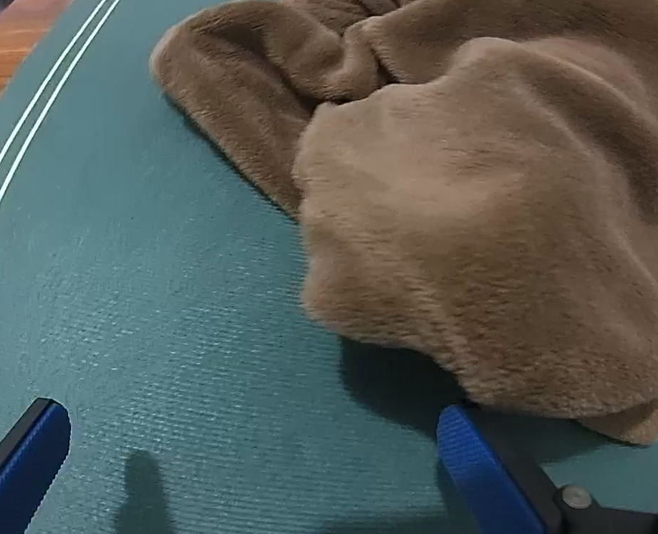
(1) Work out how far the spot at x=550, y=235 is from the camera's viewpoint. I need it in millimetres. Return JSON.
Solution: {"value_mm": 113}
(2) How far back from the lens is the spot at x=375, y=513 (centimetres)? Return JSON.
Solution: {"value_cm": 14.6}
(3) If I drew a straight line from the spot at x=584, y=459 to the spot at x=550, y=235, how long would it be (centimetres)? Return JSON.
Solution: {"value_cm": 12.9}
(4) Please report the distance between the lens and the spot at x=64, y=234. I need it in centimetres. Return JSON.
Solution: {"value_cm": 17.3}
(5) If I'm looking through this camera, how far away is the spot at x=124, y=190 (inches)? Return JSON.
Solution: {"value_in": 7.6}
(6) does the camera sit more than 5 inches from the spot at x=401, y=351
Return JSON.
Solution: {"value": true}
